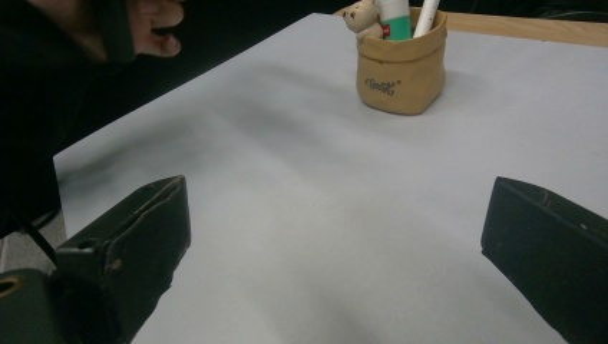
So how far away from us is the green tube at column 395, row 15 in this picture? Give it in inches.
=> 10.4
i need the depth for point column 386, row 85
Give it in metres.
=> 0.286
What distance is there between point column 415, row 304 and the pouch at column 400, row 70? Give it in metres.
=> 0.189
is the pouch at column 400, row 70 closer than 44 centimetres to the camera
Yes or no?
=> Yes
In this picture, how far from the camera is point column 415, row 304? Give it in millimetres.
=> 178
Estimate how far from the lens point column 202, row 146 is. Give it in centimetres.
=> 35.6
